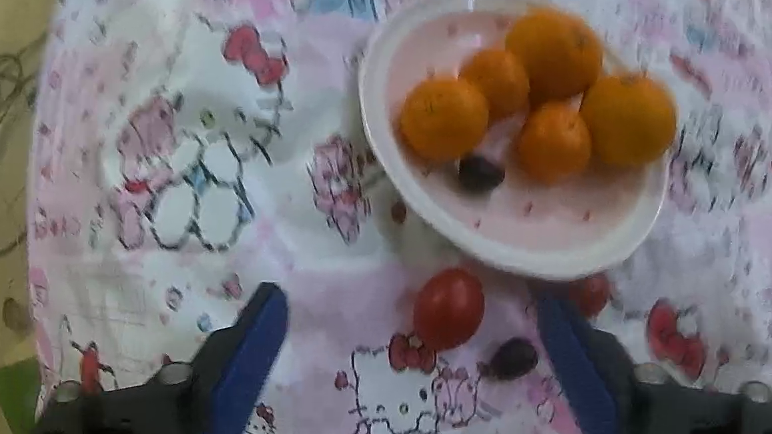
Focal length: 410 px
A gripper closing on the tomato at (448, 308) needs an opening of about 3.8 cm.
